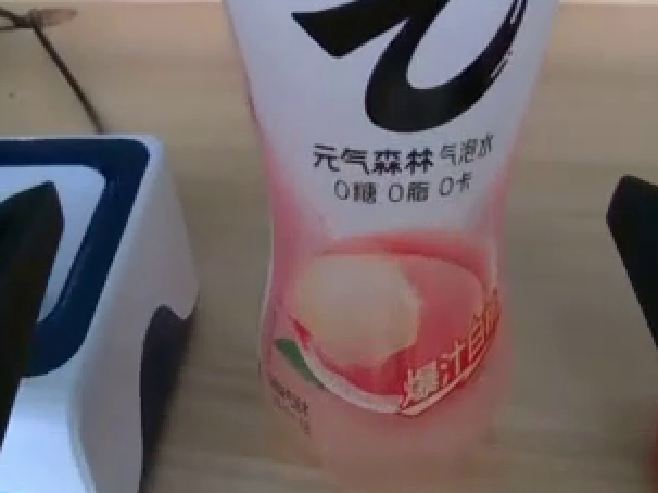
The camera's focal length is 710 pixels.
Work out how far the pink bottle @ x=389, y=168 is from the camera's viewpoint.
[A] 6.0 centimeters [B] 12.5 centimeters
B
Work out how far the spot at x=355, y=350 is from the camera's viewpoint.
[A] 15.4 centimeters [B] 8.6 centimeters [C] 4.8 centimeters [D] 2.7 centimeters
A
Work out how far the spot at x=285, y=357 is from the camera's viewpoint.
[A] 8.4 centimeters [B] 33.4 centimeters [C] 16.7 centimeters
C
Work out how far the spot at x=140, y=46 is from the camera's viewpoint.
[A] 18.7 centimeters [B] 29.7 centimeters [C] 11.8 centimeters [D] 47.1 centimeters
D
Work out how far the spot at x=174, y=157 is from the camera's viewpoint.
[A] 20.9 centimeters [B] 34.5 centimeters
B
